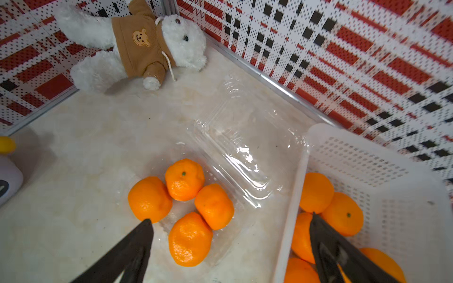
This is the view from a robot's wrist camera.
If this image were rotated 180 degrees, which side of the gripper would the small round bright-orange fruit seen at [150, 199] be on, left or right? Right.
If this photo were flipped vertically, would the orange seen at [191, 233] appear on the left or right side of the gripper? Left.
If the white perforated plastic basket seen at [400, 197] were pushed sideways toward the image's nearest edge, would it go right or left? Right.
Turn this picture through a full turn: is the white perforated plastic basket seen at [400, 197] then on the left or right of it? Right.
